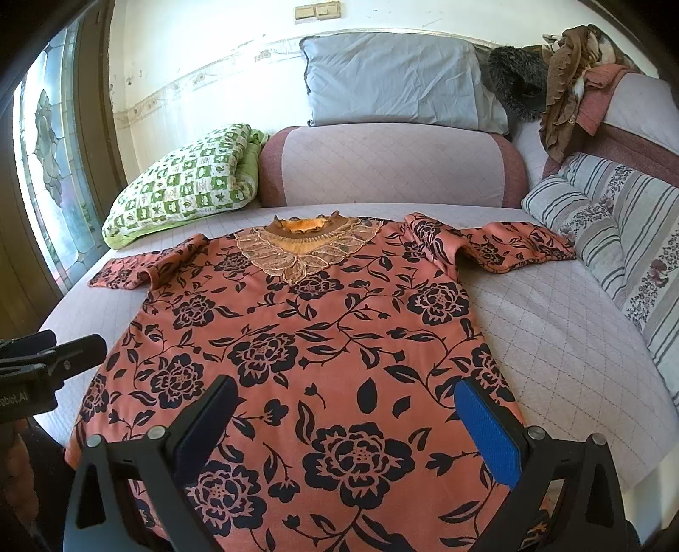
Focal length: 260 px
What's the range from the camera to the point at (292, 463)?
Approximately 17.1 centimeters
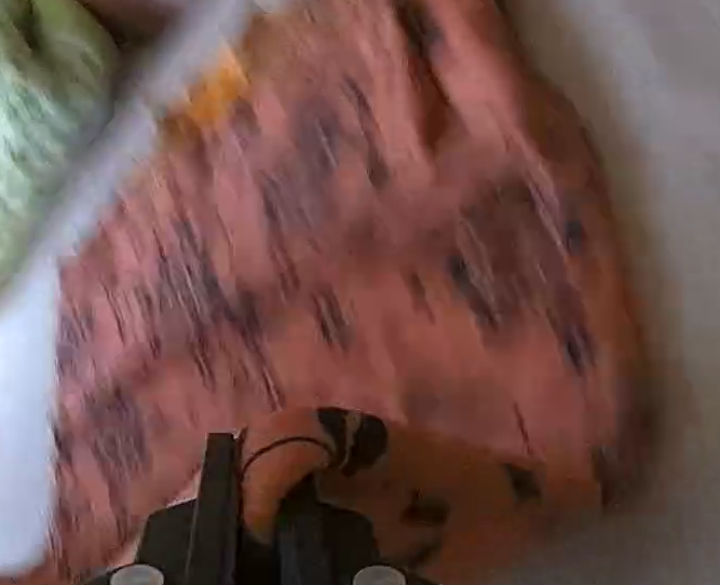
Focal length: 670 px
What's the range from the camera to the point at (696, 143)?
Approximately 23.2 centimeters
